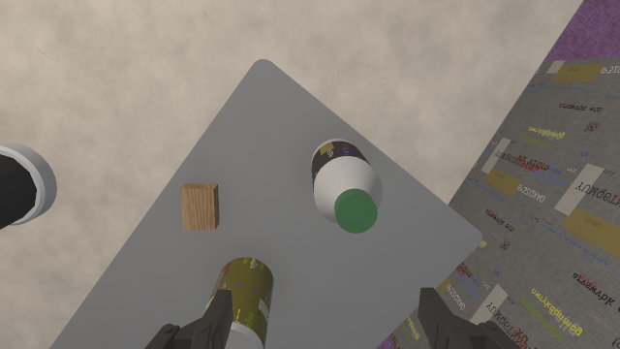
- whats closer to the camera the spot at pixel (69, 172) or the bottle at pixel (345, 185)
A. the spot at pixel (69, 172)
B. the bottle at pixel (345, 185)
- B
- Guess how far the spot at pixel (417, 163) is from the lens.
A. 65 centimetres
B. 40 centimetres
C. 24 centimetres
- B
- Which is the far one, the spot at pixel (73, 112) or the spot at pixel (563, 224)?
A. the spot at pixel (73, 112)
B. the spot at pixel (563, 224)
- B
